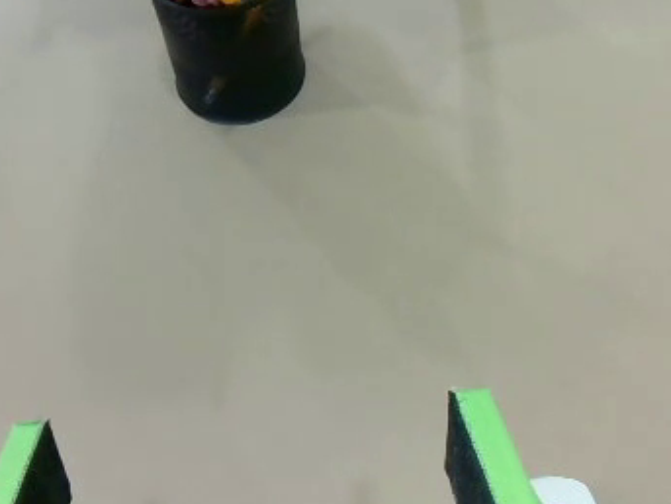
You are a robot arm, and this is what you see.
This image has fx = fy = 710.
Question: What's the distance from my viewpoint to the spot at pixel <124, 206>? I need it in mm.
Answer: About 395 millimetres

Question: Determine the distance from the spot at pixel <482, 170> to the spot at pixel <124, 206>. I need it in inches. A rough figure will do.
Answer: About 8 inches

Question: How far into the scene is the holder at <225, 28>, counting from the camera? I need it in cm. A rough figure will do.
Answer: About 34 centimetres

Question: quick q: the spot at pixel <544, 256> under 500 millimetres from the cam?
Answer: Yes

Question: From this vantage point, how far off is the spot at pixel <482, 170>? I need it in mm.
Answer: About 403 millimetres

